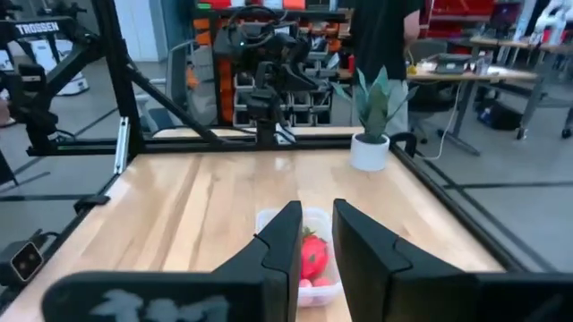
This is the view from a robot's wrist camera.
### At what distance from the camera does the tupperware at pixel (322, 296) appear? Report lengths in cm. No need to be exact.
Approximately 36 cm

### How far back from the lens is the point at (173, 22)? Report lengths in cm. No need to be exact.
Approximately 500 cm

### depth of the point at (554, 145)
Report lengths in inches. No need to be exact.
Approximately 125 in

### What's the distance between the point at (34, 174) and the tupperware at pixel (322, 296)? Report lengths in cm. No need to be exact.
Approximately 293 cm

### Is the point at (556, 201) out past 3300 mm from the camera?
No

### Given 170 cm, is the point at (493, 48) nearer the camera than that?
No

